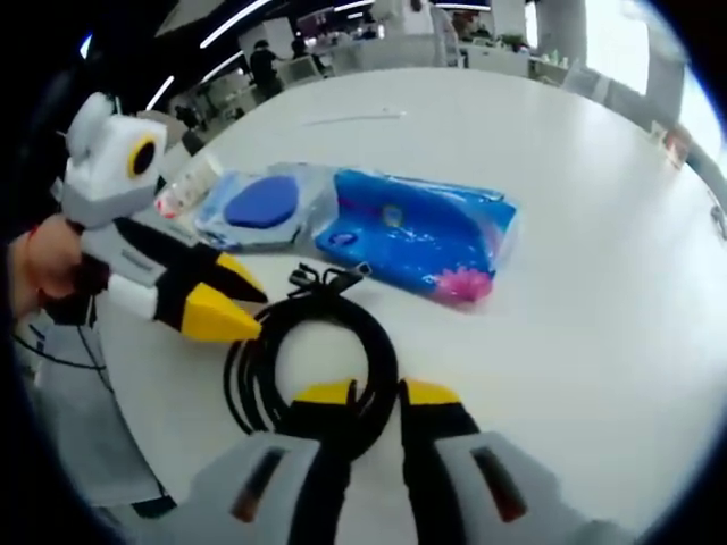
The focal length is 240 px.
- the spot at pixel <487, 336>-the blue packet seen at <414, 234> closer to camera: The spot at pixel <487, 336>
- the spot at pixel <299, 100> z distance from camera: 57.2cm
- the spot at pixel <245, 324> observed depth: 12.0cm
